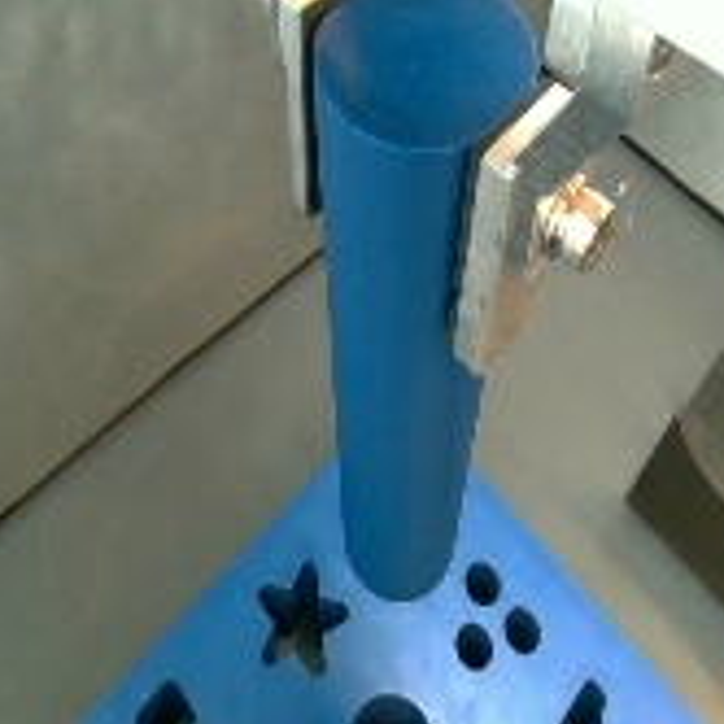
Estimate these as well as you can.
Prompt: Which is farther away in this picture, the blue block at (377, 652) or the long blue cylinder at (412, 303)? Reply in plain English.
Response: That would be the blue block.

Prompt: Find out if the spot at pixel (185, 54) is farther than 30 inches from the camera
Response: No.

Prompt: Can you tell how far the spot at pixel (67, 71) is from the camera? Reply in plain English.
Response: Somewhere near 16.2 inches.

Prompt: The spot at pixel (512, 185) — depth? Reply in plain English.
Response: I'd say 4.3 inches.

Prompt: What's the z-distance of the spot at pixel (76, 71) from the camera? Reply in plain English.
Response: Maybe 16.3 inches.

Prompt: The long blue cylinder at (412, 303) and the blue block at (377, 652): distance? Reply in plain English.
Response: Just about 9.2 inches.

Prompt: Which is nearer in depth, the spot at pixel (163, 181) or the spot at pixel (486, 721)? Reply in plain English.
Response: The spot at pixel (486, 721) is closer.

